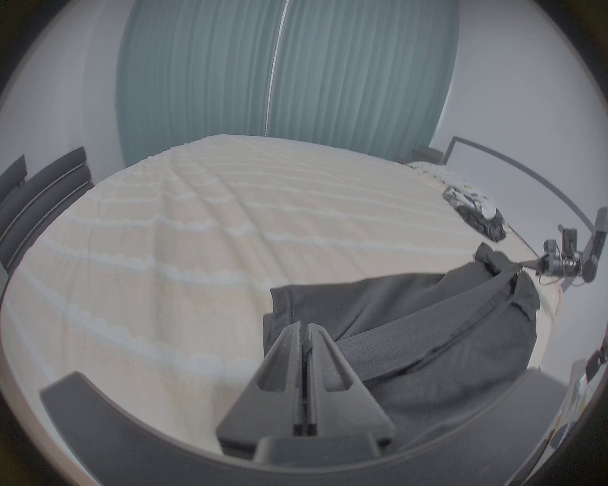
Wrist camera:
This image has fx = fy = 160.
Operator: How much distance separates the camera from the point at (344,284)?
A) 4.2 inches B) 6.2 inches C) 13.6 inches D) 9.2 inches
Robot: B
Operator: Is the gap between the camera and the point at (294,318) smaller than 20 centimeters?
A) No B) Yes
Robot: B
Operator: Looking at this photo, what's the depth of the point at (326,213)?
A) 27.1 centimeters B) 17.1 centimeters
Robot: A
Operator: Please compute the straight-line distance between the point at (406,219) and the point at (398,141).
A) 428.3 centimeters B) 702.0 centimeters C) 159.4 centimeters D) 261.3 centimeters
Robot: C
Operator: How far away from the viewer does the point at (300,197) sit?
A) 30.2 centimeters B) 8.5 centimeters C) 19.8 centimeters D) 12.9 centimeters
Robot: A
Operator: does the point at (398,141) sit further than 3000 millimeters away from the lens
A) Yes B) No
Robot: B
